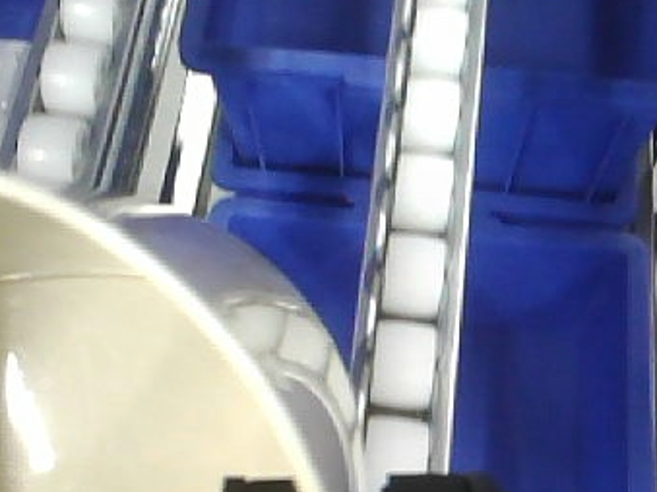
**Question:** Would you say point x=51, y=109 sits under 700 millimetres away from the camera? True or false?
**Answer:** true

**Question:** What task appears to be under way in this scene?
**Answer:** A round vessel with a cream interior appears to be being moved or placed near a rack with roller tracks and bins.

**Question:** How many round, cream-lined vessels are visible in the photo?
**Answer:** One vessel

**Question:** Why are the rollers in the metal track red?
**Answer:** The rollers are white, not red.

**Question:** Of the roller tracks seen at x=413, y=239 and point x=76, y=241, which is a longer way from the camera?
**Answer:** the roller tracks seen at x=413, y=239

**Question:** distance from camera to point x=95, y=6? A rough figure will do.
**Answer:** approximately 398 millimetres

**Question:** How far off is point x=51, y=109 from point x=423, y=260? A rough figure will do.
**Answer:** approximately 158 millimetres

